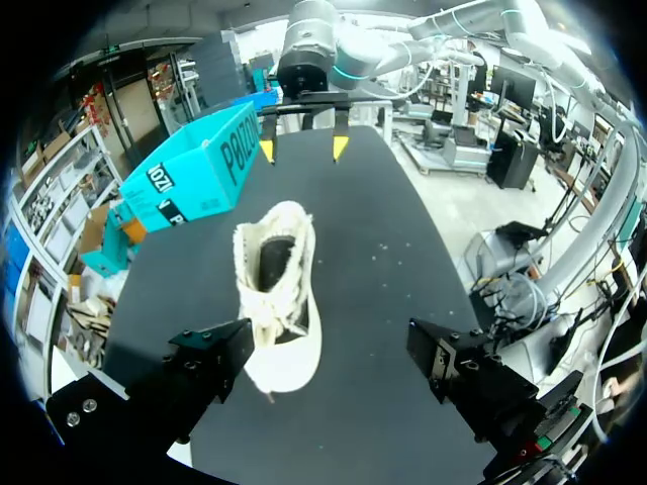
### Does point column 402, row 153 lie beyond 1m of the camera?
Yes

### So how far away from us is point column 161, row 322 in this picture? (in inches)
10.3in

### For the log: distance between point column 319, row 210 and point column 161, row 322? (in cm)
35.3cm

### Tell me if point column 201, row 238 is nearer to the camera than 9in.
No

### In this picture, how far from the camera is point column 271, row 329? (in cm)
18.7cm

